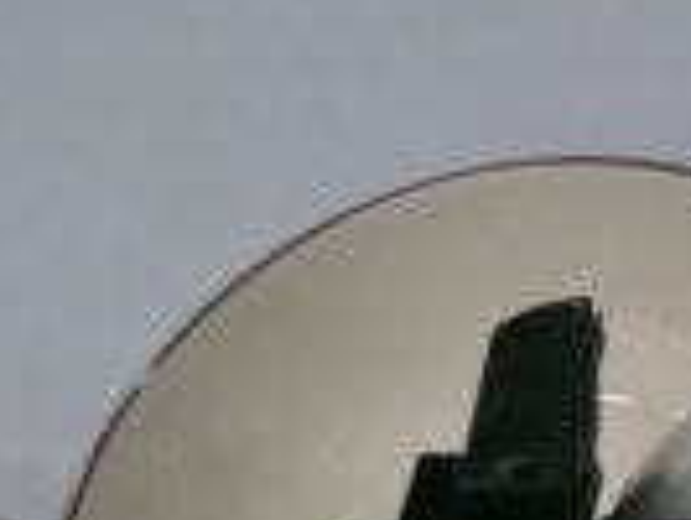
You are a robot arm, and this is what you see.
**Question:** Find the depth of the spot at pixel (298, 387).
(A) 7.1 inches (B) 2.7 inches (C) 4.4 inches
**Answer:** (A)

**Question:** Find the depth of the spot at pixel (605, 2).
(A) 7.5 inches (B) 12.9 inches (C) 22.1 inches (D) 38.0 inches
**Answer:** (B)

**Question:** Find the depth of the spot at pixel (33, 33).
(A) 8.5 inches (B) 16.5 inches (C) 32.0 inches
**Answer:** (B)

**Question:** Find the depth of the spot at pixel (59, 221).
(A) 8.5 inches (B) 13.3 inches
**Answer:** (B)

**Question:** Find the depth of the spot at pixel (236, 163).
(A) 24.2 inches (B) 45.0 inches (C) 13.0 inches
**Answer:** (C)

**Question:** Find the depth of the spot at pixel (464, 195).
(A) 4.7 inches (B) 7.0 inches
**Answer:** (B)

